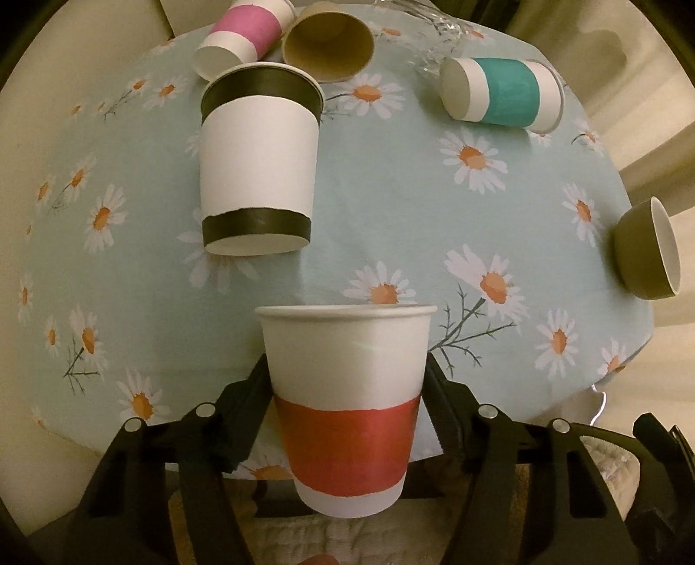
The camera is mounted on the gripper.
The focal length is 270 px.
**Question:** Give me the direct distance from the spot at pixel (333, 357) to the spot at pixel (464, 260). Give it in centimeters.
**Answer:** roughly 11.8 centimeters

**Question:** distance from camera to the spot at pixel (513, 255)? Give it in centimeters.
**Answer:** roughly 16.1 centimeters

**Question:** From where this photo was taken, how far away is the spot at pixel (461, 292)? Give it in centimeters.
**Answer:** roughly 15.5 centimeters

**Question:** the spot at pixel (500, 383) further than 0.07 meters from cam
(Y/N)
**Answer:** Y

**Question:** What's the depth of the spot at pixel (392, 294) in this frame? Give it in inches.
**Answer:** roughly 6.0 inches

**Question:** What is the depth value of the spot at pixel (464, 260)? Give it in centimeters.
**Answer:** roughly 15.8 centimeters

